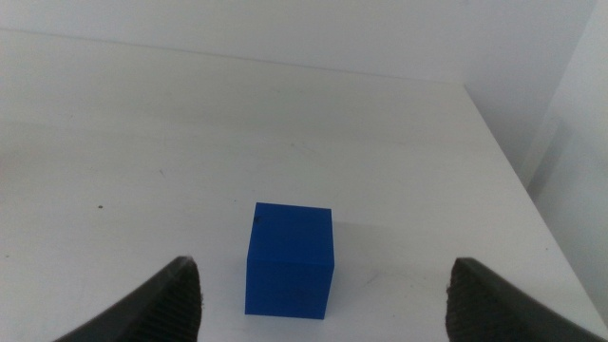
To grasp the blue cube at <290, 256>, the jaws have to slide left.
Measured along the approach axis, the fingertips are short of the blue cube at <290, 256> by 10.9 cm.
